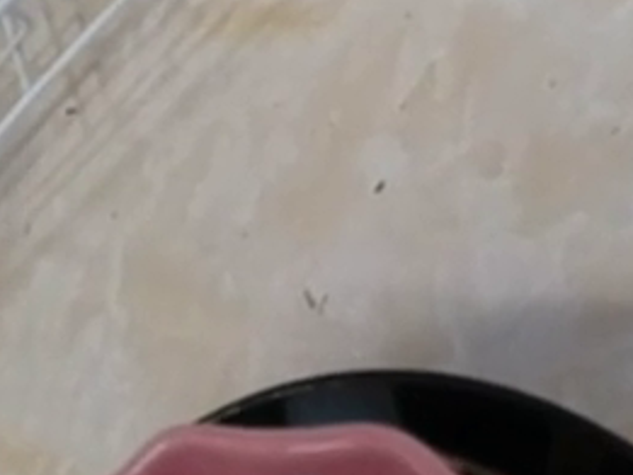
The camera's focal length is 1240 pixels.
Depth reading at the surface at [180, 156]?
35.1 centimetres

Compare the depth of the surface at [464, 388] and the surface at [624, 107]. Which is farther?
the surface at [624, 107]

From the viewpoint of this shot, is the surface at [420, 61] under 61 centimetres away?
yes

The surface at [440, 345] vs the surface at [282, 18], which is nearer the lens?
the surface at [440, 345]

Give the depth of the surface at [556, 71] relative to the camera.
27.6 centimetres

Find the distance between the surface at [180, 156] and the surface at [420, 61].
8.2 centimetres

